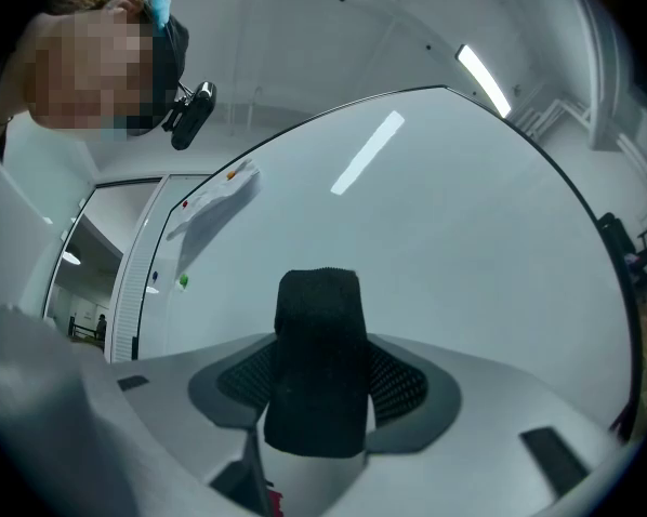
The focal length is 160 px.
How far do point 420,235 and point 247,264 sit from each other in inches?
10.22

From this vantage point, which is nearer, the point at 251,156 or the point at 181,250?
the point at 181,250

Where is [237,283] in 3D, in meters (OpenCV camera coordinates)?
(-0.142, 0.042, 0.250)

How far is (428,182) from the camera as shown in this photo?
201 millimetres

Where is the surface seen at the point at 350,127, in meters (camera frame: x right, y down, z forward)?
(0.064, -0.310, 0.321)

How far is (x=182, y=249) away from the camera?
383mm

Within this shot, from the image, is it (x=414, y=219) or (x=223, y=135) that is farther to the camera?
(x=223, y=135)

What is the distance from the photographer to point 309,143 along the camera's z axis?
344mm

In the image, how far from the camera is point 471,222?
161mm

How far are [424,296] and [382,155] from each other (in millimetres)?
242

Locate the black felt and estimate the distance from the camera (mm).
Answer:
[319, 358], 89 mm

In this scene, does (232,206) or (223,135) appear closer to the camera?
(232,206)

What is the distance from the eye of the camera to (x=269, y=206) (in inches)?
11.66

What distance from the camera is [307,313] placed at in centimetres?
9.9

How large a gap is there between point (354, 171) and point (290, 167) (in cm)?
15.3

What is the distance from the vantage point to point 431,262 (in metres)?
0.16

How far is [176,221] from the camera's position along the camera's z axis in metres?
0.50

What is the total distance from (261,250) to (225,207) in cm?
21.3
